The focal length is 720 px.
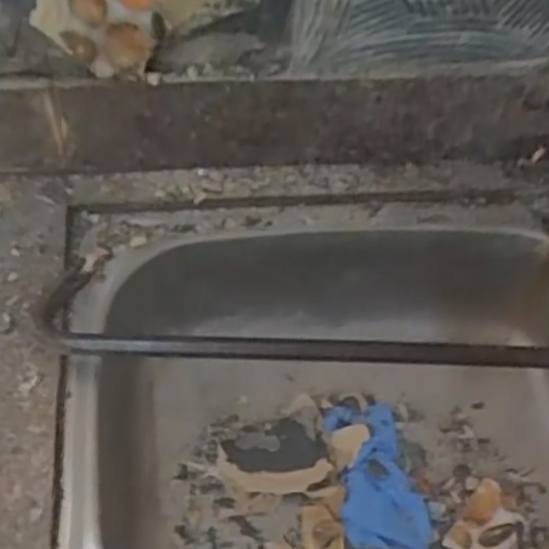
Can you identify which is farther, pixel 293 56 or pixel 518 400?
pixel 518 400

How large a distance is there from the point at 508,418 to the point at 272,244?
0.326 metres

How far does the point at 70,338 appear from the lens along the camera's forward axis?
593 millimetres

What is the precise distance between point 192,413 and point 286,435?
0.366ft

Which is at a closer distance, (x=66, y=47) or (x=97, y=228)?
(x=66, y=47)

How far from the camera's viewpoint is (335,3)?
2.055ft

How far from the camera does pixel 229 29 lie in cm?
63.9

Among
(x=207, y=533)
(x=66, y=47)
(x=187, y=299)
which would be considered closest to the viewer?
(x=66, y=47)

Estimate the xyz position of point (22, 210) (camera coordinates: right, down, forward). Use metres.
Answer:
(-0.247, -0.062, 0.705)

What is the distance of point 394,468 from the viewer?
769 mm

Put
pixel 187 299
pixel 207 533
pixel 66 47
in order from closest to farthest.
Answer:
pixel 66 47 < pixel 207 533 < pixel 187 299

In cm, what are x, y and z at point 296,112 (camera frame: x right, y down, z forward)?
(2.0, -15.3, 71.4)

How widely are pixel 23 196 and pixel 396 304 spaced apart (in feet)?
1.366

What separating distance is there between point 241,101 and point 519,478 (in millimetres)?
479

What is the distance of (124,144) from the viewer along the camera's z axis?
2.333 feet

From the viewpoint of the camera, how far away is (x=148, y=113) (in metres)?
0.687

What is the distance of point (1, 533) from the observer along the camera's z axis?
51.5cm

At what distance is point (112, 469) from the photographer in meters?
0.731

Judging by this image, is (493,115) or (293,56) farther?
(493,115)

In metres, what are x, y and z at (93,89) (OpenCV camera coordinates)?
(-0.161, -0.163, 0.655)

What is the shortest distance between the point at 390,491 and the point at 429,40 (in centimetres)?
44.1

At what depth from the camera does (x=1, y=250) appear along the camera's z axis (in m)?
0.669

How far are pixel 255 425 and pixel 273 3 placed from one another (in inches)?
16.72
